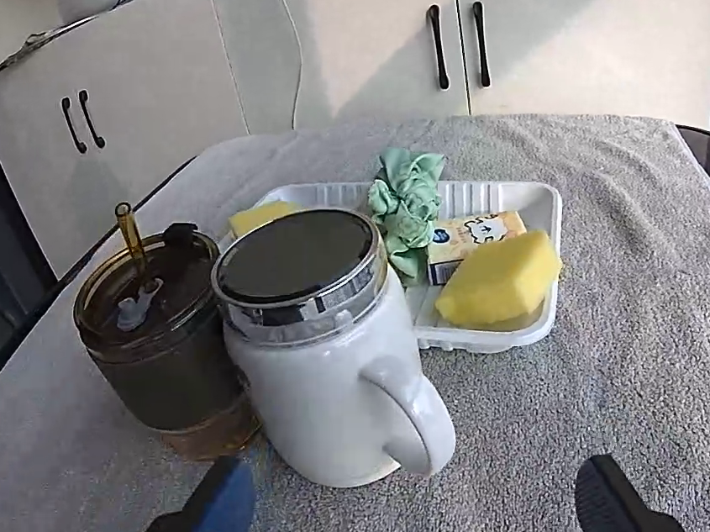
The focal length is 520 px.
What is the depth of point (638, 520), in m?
0.081
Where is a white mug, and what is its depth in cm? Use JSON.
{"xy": [348, 405], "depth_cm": 21.5}
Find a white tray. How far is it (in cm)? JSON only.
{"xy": [460, 197], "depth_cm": 43.1}
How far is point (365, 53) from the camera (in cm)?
69.1
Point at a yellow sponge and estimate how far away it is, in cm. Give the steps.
Position in the image: (502, 280)
Opposite edges: (438, 298), (561, 265)
Size in pixels = √((561 - 438)² + (298 - 265)²) = 127 px
Actual size ≈ 7.9 cm
Depth = focal length × actual size / size in pixels = 520 × 7.9 / 127 = 32.3 cm
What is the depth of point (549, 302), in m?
0.292
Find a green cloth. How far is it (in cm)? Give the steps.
Position in the image: (403, 192)
Opposite edges: (369, 208), (435, 219)
Size in pixels = √((435 - 369)² + (219 - 208)²) = 67 px
Actual size ≈ 4.4 cm
Depth = focal length × actual size / size in pixels = 520 × 4.4 / 67 = 34.1 cm
